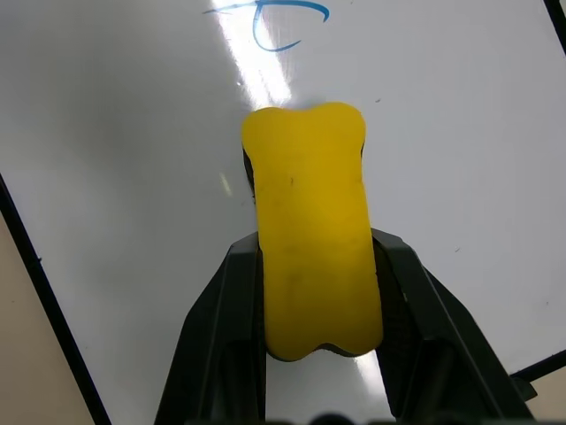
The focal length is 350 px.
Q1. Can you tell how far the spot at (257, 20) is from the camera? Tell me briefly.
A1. Depth: 12.0 centimetres.

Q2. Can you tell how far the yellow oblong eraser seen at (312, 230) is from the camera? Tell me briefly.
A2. Depth: 8.1 centimetres.

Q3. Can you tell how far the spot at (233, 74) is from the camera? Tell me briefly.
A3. Depth: 12.1 centimetres.

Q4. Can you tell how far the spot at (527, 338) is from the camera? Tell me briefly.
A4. Depth: 12.8 centimetres.

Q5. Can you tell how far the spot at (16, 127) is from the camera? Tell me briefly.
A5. Depth: 11.5 centimetres.

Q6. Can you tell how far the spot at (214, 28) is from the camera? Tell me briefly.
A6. Depth: 12.0 centimetres.

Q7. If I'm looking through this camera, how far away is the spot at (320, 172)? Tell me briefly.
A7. Estimated at 8.6 centimetres.

